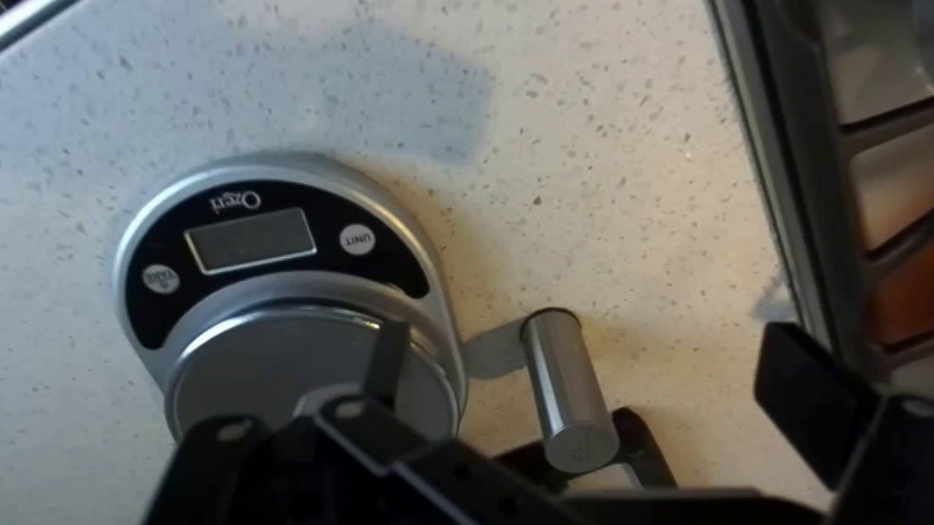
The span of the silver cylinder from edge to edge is 0.03 metres.
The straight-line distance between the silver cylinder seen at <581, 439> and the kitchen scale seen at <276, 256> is 0.16 metres.
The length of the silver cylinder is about 0.09 metres.
